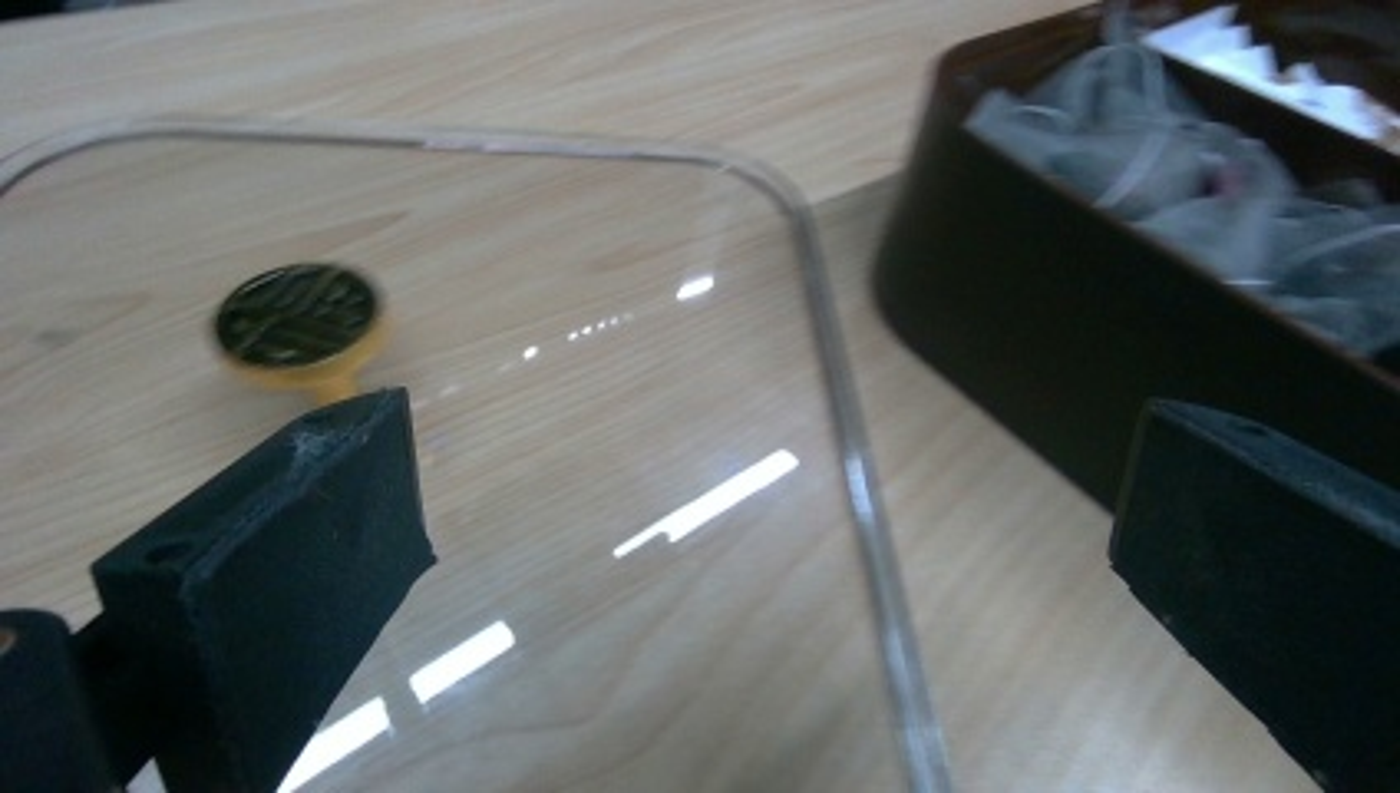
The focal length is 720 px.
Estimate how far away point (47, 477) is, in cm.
15.4
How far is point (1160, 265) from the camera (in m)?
0.14
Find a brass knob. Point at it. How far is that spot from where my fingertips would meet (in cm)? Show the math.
Where the fingertips would meet: pixel (761, 444), depth ~ 11.4 cm
Brass knob: pixel (298, 322), depth ~ 14.6 cm
Forward = object depth - fingertip depth = 14.6 - 11.4 = 3.2 cm
Right of the fingertips ~ -9.2 cm
Down from the fingertips ~ -2.3 cm
Total distance = sqrt(forward**2 + right**2 + down**2) = sqrt(3.2**2 + (-9.2)**2 + (-2.3)**2) = 10.0 cm
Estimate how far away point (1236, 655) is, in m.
0.07
